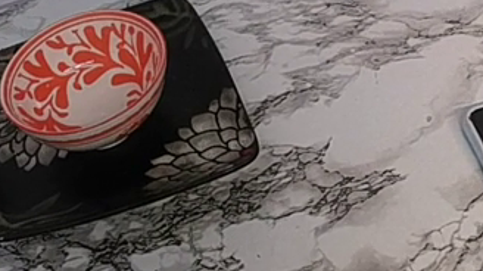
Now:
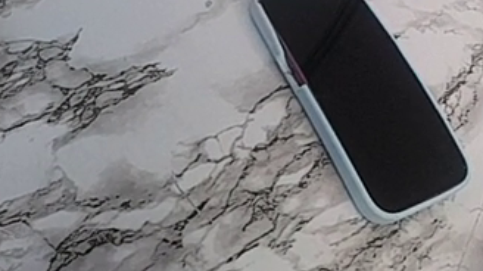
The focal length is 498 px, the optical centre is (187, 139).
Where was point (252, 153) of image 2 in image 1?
[466, 244]
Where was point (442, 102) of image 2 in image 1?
out of view
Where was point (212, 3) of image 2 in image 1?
[432, 118]
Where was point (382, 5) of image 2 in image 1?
out of view
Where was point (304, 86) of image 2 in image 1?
out of view
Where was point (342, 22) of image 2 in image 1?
out of view
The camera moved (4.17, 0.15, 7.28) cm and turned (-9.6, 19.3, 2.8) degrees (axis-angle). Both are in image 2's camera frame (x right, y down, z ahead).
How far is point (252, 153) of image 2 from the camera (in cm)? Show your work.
In image 1: (466, 244)
Lens distortion: too large to triangulate
Depth: about 24.4 cm
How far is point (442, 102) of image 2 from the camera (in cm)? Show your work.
In image 1: out of view, so can't triangulate
Depth: about 27.4 cm
